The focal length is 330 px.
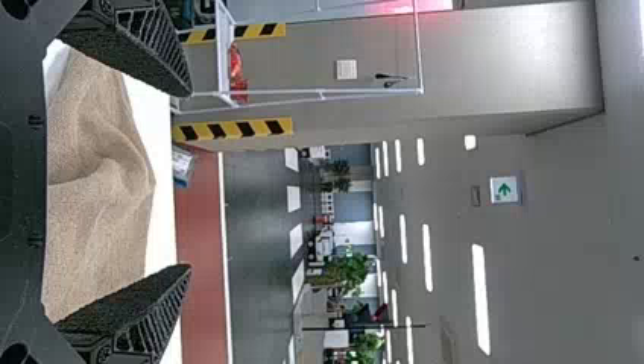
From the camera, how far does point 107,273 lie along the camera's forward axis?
0.37m

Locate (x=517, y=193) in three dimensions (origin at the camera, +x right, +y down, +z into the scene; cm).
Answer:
(170.7, 11.2, 286.2)

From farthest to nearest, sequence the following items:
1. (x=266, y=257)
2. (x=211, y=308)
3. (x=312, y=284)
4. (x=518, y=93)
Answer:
(x=312, y=284) > (x=266, y=257) > (x=211, y=308) > (x=518, y=93)

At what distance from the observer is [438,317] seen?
5.78 m

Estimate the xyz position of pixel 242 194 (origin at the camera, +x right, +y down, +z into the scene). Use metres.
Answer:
(-0.902, 0.161, 3.720)

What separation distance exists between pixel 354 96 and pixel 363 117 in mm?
148

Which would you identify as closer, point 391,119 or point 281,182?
point 391,119

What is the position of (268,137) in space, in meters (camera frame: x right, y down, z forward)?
(-0.375, -0.302, 2.290)

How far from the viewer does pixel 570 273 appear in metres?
2.36

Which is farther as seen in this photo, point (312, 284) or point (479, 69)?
point (312, 284)

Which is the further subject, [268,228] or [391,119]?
[268,228]

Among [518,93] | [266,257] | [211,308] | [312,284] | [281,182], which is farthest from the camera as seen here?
[312,284]

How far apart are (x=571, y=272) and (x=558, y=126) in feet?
3.48

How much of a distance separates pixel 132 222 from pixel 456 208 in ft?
15.41

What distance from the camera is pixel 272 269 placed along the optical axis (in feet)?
16.37

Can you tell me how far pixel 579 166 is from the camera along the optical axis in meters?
2.20

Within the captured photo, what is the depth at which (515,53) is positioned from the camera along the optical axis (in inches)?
78.50

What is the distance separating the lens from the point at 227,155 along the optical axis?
10.707 ft

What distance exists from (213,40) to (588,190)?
263.7cm

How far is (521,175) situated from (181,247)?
2859mm

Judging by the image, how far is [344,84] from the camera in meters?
2.06

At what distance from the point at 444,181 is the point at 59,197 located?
5.24 meters

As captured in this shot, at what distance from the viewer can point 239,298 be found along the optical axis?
3.40 metres
